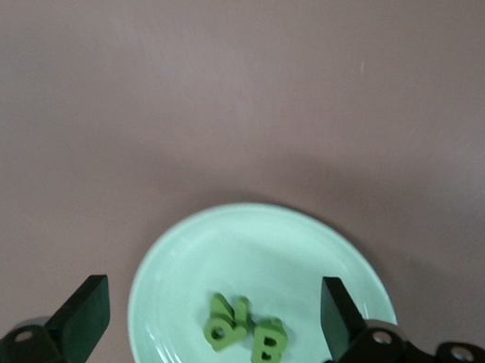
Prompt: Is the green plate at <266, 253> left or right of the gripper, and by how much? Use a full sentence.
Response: The lateral shift required before the jaws line up with the green plate at <266, 253> is 33 mm right.

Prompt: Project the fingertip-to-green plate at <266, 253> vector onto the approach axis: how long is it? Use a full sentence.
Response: In the gripper's forward direction, the gap from the tips to the green plate at <266, 253> measures 114 mm.

